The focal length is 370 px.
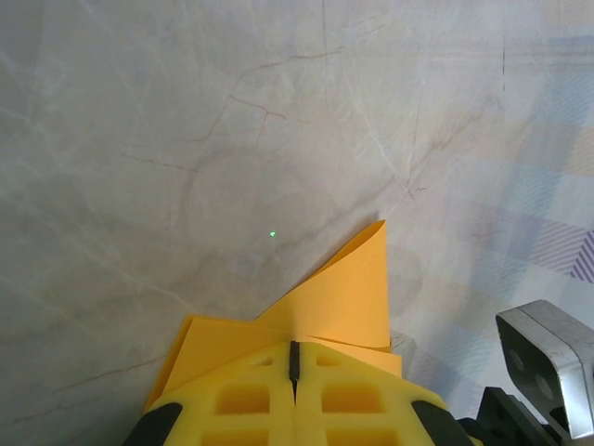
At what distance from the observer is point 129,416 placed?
0.066 m

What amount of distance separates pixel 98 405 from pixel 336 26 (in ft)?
0.269

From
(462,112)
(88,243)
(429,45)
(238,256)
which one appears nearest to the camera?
(88,243)

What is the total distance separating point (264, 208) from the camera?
0.074 m

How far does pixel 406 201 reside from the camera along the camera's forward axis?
0.374 feet

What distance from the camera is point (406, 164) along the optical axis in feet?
0.353

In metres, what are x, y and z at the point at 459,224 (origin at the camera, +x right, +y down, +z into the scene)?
(0.071, 0.000, 0.154)

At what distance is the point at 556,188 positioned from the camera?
27.9 centimetres

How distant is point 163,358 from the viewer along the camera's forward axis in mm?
67

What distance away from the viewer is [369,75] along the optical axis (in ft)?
0.273

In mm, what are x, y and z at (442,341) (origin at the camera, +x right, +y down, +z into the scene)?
(79, 61, 190)

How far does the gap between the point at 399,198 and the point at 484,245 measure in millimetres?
105

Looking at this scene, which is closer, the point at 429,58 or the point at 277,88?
the point at 277,88

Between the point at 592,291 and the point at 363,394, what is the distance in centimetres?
71.9

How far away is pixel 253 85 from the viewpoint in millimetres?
63

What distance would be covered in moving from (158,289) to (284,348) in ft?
0.115

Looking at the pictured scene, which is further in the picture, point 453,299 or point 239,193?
point 453,299

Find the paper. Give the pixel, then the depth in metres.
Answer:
[343,297], 0.103 metres
